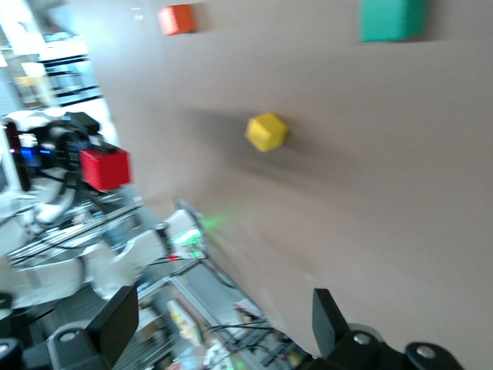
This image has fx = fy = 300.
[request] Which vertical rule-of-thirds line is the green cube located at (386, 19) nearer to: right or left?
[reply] right
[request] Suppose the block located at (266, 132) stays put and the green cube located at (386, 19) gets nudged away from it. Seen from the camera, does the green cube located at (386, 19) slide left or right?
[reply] right
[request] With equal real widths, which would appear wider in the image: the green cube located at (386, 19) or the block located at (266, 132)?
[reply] the green cube
